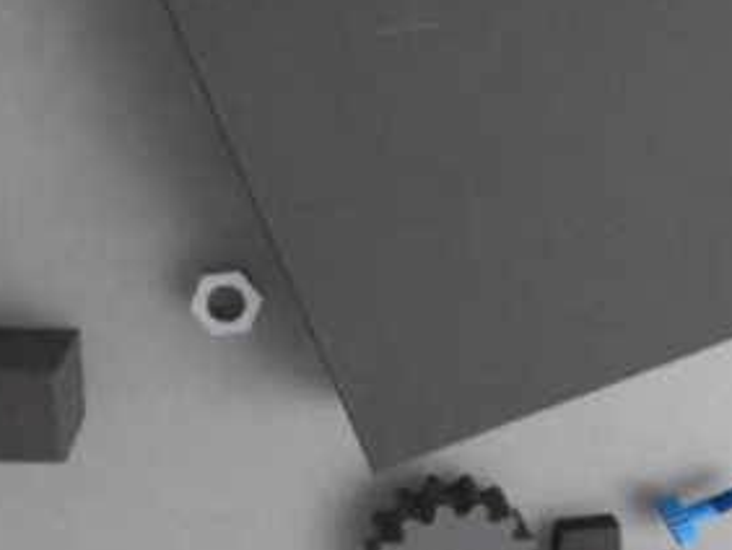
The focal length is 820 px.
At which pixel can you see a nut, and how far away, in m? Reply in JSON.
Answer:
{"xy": [219, 317], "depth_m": 0.208}

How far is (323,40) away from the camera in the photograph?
160mm

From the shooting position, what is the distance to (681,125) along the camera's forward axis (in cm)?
17.5

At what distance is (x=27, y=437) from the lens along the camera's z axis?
0.617ft

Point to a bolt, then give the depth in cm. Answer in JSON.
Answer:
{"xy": [696, 512], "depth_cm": 24.2}

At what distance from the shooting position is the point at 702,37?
0.557ft

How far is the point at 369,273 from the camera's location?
176mm

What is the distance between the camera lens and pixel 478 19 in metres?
0.16

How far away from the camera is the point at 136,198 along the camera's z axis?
20.2cm

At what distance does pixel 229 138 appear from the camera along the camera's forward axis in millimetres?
163

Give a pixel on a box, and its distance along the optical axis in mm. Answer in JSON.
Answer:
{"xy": [499, 81], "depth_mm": 167}

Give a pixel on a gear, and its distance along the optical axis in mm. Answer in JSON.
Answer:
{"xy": [450, 535], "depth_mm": 226}
